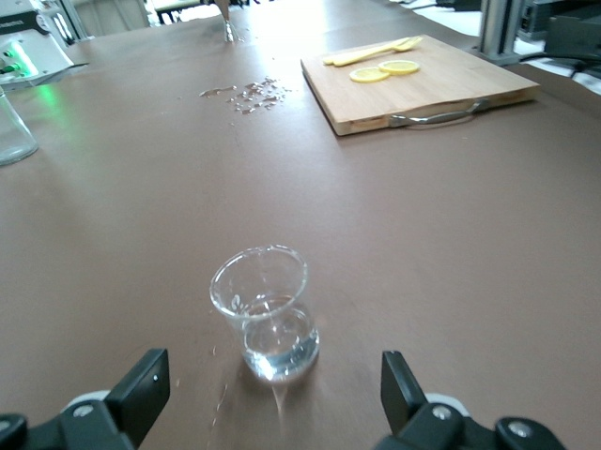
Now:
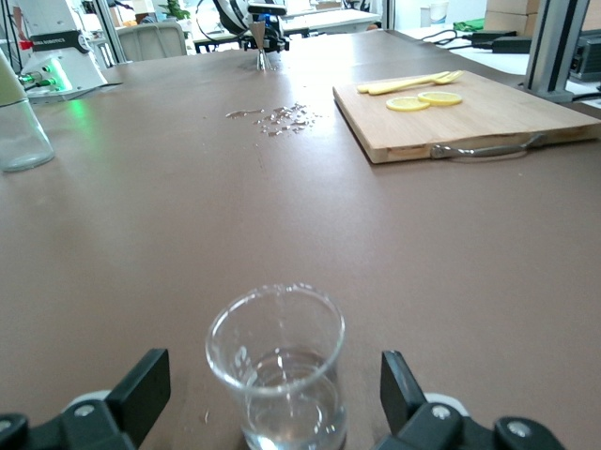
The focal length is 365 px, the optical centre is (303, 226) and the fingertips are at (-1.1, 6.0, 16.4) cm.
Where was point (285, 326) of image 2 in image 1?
[267, 280]
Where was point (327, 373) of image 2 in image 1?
[297, 304]
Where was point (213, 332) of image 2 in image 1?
[214, 282]
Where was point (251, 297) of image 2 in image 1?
[239, 258]
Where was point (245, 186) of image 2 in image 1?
[225, 164]
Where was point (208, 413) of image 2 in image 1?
[215, 348]
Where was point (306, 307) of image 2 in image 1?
[281, 262]
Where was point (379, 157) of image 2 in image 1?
[344, 129]
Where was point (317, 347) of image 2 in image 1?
[292, 291]
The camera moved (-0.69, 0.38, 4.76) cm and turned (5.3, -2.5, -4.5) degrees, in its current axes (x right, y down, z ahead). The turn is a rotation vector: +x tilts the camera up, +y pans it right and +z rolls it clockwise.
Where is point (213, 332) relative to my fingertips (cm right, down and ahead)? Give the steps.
Same point in image 1: (214, 282)
Lens distortion: small, but the point shifts too little to triangulate reliably
Depth ~ 19.6 cm
Right of the camera = (x - centre x) * depth / focal length = (213 - 303) * 19.6 / 365 = -4.8 cm
Down from the camera = (y - centre y) * depth / focal length = (332 - 226) * 19.6 / 365 = 5.7 cm
Offset = (right, down, depth) - fingertips = (-4.8, 5.7, 19.6) - (-1.1, 6.0, 16.4) = (-3.7, -0.3, 3.2) cm
If I closed now, would that point be between the fingertips? no
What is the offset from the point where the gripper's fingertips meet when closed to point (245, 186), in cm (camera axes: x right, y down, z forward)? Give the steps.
Same point in image 1: (225, 164)
Lens distortion: small
Without the rotation = (225, 164) rotated by (-5.3, 2.5, 4.5) degrees = (246, 193)
Shift in y = 193 - 186 = 7 px, too small to triangulate
Depth ~ 37.0 cm
Right of the camera = (x - centre x) * depth / focal length = (245 - 303) * 37.0 / 365 = -5.9 cm
Down from the camera = (y - centre y) * depth / focal length = (186 - 226) * 37.0 / 365 = -4.1 cm
Offset = (right, down, depth) - fingertips = (-5.9, -4.1, 37.0) - (-1.1, 6.0, 16.4) = (-4.8, -10.1, 20.6) cm
If I closed now, would that point be between the fingertips? no
